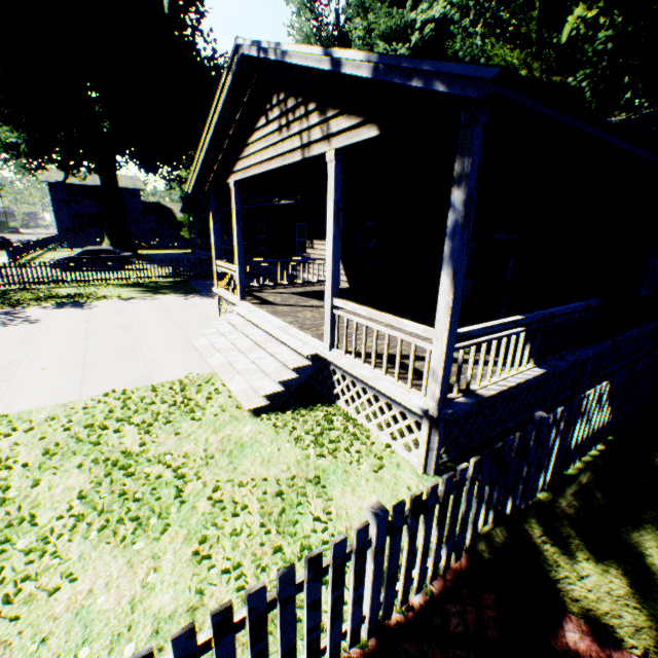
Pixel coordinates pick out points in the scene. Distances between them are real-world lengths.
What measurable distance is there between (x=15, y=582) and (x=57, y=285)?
19.1 meters

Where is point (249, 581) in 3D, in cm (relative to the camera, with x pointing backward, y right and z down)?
(-310, -75, 238)

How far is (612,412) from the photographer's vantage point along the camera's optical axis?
5266mm

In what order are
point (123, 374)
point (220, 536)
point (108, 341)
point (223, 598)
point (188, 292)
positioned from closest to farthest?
point (223, 598) < point (220, 536) < point (123, 374) < point (108, 341) < point (188, 292)

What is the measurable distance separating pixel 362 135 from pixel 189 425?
5333 mm

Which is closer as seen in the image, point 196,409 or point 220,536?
point 220,536

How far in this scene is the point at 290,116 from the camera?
20.4ft

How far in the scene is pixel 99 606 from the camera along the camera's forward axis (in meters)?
2.94

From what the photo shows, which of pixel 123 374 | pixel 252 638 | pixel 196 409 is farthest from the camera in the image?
pixel 123 374

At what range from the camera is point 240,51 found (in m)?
6.46

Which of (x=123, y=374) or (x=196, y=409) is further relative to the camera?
(x=123, y=374)

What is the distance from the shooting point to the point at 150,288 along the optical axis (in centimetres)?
1761

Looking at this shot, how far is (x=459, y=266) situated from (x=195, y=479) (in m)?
4.32

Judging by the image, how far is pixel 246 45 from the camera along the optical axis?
6164 mm

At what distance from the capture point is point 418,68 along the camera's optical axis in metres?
3.06

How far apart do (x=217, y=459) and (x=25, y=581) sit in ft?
7.12

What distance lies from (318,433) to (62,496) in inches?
135

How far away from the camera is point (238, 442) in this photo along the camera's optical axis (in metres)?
5.21

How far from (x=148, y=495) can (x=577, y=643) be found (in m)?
4.61

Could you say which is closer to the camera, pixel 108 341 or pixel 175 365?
pixel 175 365

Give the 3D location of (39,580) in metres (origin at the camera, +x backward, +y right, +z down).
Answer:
(-3.12, -2.74, 2.38)

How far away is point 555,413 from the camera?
3.84 m

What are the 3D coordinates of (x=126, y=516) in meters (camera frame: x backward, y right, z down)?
(-3.84, -2.36, 2.19)
